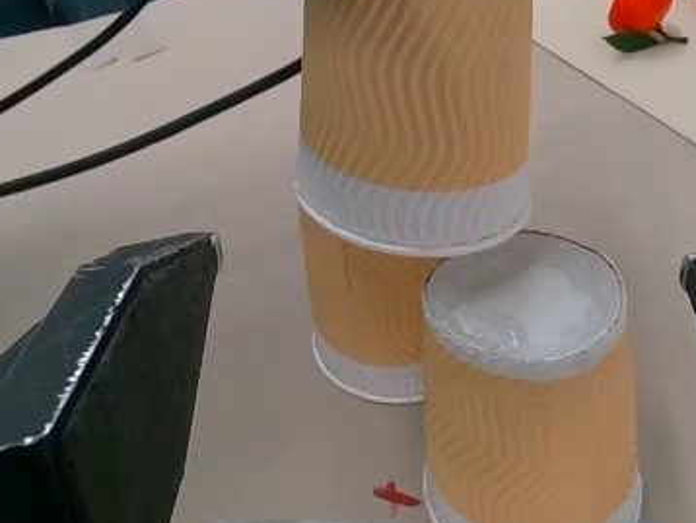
Out of point column 59, row 325 and point column 490, row 352, closest to the camera is point column 59, row 325.
Out of point column 343, row 156 and point column 183, row 420, closest to the camera is point column 183, row 420.
Out of point column 440, row 205 and point column 121, row 382, closest to the camera is point column 121, row 382.
From where the picture was taken, point column 481, row 255 is about 0.21 m away.
Point column 121, row 382 and point column 343, row 156 are 0.14 m apart.
distance from point column 183, row 420 to point column 481, row 255 is roughly 0.14 m
As the crow flies, point column 490, row 352 to point column 440, row 205 is 0.04 m.
